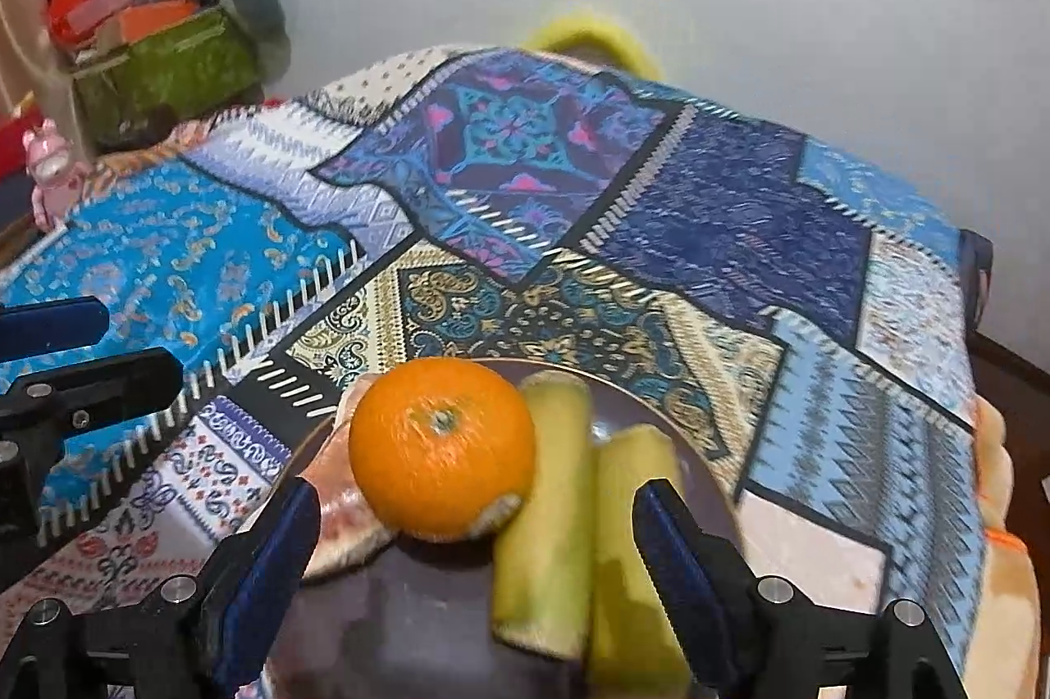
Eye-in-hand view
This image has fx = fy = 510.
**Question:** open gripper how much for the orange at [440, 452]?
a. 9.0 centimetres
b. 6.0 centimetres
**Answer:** b. 6.0 centimetres

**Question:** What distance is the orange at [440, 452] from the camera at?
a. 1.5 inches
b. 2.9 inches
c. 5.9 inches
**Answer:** c. 5.9 inches

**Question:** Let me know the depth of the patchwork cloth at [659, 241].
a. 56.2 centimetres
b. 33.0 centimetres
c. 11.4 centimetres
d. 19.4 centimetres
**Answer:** b. 33.0 centimetres

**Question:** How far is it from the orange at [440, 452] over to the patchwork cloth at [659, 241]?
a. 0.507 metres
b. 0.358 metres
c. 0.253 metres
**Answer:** c. 0.253 metres

